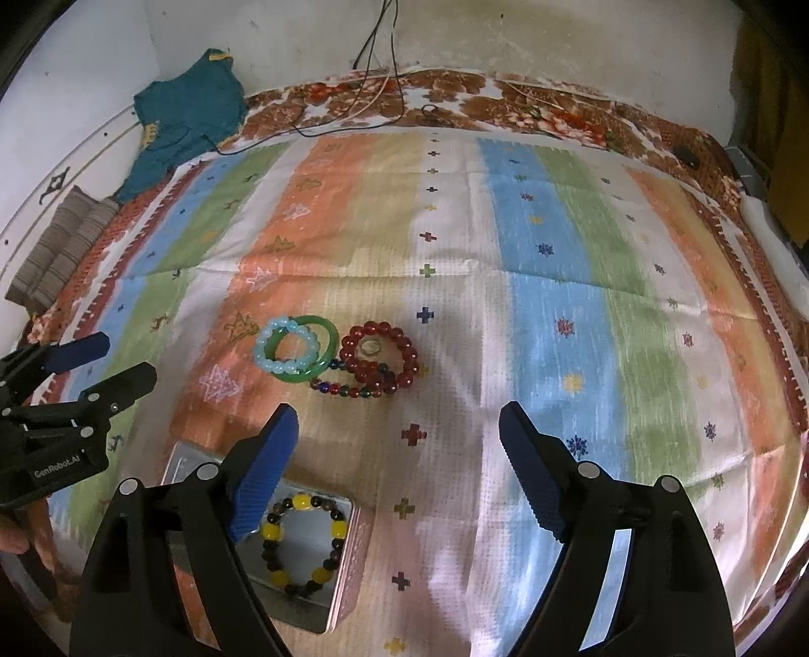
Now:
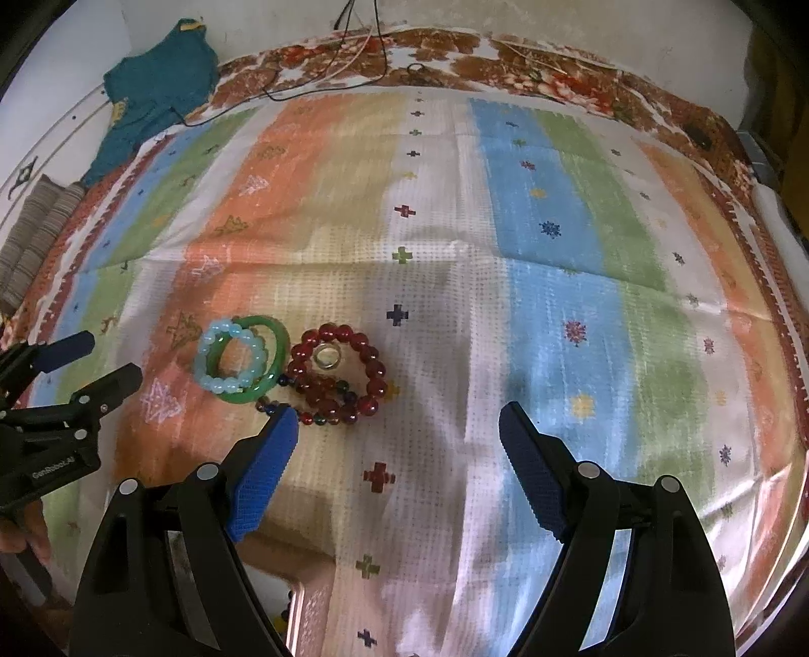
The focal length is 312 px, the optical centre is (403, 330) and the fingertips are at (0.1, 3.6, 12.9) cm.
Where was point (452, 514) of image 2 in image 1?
[473, 461]
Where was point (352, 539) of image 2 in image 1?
[391, 486]
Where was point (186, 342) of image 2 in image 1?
[244, 336]
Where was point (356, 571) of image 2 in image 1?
[394, 514]
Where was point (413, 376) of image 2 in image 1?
[439, 359]
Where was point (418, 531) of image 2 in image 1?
[446, 475]
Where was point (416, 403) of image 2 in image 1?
[442, 378]
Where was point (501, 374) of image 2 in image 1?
[507, 358]
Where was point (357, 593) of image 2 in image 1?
[394, 534]
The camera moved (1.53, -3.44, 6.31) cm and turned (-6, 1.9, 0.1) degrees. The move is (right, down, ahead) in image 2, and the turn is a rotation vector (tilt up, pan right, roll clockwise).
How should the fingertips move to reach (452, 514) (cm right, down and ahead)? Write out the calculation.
Same point in image 1: (473, 461)
Lens distortion: too large to triangulate
Depth by eye ≈ 16.1 cm
Right of the camera ≈ 2.9 cm
Down from the camera ≈ 11.0 cm
Offset = (right, down, depth) - fingertips = (2.9, 11.0, 16.1) - (0.1, 3.6, 12.9) = (2.8, 7.4, 3.2) cm
Is that point where the fingertips would close? no
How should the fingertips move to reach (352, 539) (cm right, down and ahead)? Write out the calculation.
Same point in image 1: (391, 486)
Lens distortion: too large to triangulate
Depth by eye ≈ 15.6 cm
Right of the camera ≈ -3.1 cm
Down from the camera ≈ 12.7 cm
Offset = (right, down, depth) - fingertips = (-3.1, 12.7, 15.6) - (0.1, 3.6, 12.9) = (-3.2, 9.1, 2.7) cm
Is that point where the fingertips would close? no
